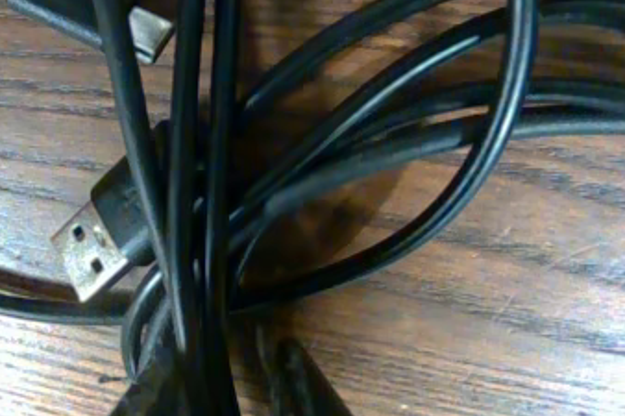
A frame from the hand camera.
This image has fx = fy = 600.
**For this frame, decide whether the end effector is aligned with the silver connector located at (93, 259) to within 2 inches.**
Yes.

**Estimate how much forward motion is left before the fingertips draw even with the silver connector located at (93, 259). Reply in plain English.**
Around 0.4 inches forward.

